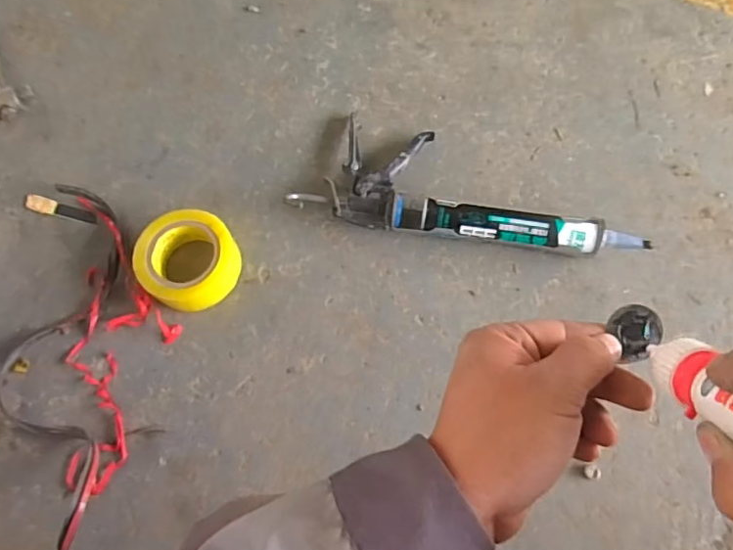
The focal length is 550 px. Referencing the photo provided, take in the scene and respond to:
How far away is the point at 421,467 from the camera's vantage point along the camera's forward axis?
238mm

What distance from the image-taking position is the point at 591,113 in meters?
0.761

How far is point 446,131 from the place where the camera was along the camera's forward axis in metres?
0.756

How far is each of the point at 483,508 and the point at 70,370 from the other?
1.891 feet

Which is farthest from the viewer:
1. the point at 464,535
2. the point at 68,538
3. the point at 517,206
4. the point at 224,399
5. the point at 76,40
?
the point at 76,40

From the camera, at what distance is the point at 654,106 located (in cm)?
75.7

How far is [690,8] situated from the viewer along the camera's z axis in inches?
31.88

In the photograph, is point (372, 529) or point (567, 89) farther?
point (567, 89)

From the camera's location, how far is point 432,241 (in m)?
0.698

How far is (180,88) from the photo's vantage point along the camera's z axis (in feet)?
2.590

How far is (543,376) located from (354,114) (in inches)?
23.45

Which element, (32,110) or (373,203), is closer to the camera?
(373,203)

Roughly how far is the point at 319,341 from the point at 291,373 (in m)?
0.050

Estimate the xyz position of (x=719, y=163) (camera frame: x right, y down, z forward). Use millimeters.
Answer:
(472, -148, 722)

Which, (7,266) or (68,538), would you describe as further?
(7,266)

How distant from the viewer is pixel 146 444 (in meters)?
0.624

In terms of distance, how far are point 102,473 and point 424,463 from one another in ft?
1.631

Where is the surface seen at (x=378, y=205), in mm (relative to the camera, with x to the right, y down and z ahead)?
(15, -86, 679)

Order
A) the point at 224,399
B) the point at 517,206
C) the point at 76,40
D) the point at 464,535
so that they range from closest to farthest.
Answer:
the point at 464,535 → the point at 224,399 → the point at 517,206 → the point at 76,40

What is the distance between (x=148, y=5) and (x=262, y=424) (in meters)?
0.659

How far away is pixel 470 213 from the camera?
2.176 ft

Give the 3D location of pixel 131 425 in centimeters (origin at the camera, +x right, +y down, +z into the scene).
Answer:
(-26.3, 16.9, 62.9)

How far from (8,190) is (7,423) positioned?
310 millimetres
